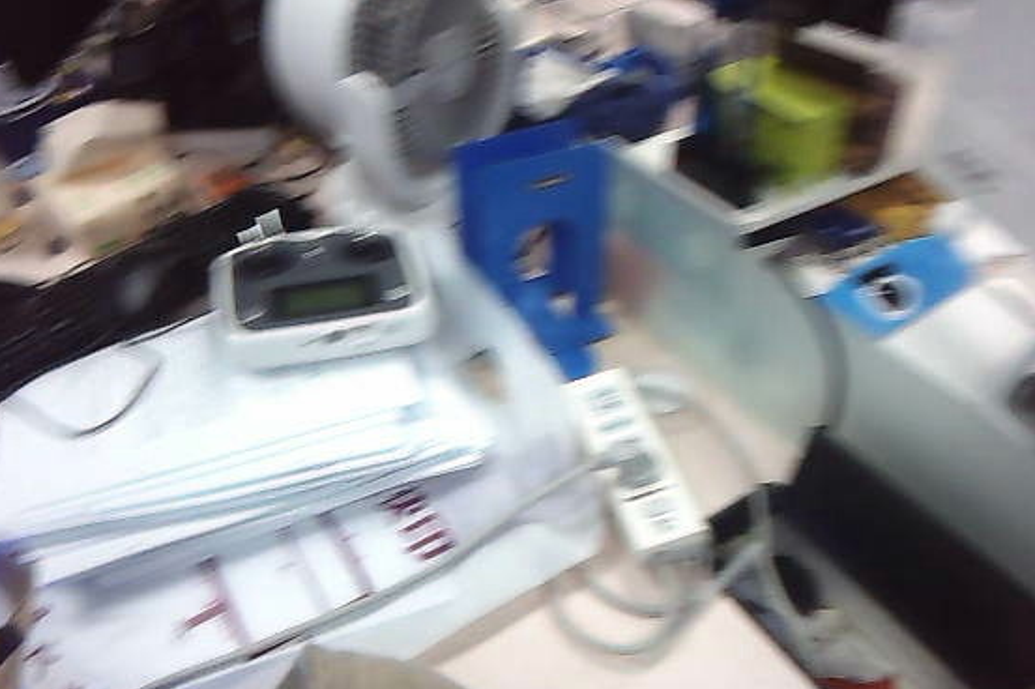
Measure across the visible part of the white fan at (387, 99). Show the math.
Physical span ~ 23.1 cm
Opposite edges: (285, 99), (511, 99)
Span in the image = 511 - 285 = 226 px
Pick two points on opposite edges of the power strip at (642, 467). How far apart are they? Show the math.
Physical span ~ 5.8 cm
Opposite edges: (609, 484), (671, 453)
Span in the image = sqrt((671 - 609)**2 + (484 - 453)**2) = 69 px
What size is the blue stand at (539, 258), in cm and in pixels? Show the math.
Physical span ~ 21.0 cm
Opposite edges: (527, 130), (549, 350)
Span in the image = sqrt((549 - 527)**2 + (350 - 130)**2) = 221 px
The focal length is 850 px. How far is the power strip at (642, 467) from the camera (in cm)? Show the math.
Depth = focal length * physical span / span in the image = 850 * 5.8 / 69 = 71.4 cm
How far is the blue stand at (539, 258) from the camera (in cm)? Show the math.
Depth = focal length * physical span / span in the image = 850 * 21.0 / 221 = 80.8 cm
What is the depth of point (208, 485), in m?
0.627
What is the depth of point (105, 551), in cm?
60.4
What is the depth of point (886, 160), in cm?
95.2
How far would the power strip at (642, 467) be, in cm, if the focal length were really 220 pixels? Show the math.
Depth = focal length * physical span / span in the image = 220 * 5.8 / 69 = 18.5 cm
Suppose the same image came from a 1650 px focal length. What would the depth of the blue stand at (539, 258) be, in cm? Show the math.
Depth = focal length * physical span / span in the image = 1650 * 21.0 / 221 = 156.8 cm
